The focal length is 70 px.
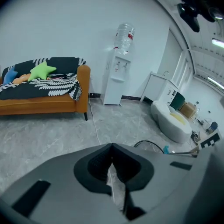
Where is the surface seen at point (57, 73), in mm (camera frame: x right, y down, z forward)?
(-687, -486, 618)

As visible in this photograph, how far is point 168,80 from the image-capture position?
0.985 m

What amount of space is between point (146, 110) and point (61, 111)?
1.433m

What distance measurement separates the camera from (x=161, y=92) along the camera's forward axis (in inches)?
45.41

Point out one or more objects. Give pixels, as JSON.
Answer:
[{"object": "orange sofa", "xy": [37, 106]}]

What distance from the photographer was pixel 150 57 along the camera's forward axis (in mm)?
1040

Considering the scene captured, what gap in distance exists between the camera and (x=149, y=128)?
85.2 cm

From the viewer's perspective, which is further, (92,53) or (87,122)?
(92,53)

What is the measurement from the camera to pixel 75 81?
1.221 ft

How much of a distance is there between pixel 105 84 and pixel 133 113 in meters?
0.640

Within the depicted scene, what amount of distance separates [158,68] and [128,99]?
114.4 centimetres

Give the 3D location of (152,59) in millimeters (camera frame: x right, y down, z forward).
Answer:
(880, -1146, 1089)

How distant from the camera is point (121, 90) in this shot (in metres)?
1.001

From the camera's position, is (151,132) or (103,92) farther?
(103,92)

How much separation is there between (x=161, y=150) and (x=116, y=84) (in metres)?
1.009

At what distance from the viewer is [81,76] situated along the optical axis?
37.1 centimetres

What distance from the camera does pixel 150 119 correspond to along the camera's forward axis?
1.054 meters

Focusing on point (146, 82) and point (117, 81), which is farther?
point (146, 82)
